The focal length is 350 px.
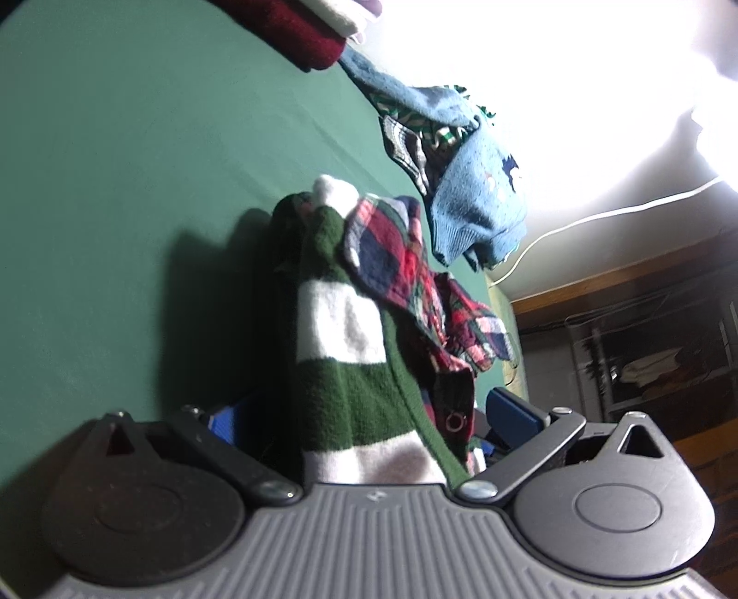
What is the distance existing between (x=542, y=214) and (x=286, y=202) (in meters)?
0.918

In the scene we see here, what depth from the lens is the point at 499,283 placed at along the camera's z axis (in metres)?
1.307

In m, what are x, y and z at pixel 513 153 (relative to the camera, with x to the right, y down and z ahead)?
(0.300, -0.348, 0.678)

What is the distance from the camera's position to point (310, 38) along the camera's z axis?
0.799ft

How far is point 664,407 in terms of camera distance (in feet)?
5.961

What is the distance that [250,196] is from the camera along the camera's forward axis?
18.7 centimetres

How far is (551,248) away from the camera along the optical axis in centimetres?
109.1

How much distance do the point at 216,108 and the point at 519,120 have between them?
623mm

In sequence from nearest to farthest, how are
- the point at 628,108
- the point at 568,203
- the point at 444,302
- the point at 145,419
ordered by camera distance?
the point at 145,419
the point at 444,302
the point at 628,108
the point at 568,203

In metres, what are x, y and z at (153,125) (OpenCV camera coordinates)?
(-0.120, -0.097, 0.134)

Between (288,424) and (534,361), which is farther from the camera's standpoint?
(534,361)

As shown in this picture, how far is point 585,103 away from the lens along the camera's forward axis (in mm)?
526

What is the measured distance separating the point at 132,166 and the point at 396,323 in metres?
0.153

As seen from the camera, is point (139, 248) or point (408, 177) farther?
point (408, 177)

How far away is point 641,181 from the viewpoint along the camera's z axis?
73.8 cm

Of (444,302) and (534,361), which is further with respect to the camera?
(534,361)

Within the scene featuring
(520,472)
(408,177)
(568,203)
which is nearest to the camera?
(520,472)

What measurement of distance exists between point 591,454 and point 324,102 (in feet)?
1.152

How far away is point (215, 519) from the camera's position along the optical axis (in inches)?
1.89

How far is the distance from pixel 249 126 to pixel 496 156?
43.3 centimetres

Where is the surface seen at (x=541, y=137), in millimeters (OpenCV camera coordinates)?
(354, -374, 628)

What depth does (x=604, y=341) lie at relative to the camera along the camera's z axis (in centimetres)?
214.1
